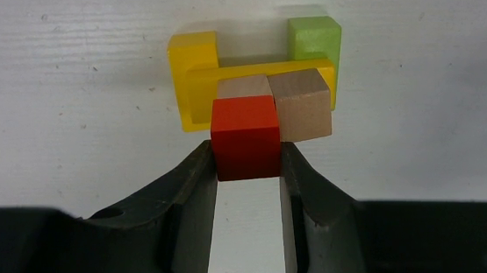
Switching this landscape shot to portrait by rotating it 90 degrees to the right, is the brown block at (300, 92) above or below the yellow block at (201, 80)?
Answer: Below
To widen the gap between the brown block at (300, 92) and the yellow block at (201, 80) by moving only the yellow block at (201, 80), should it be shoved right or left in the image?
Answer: Left
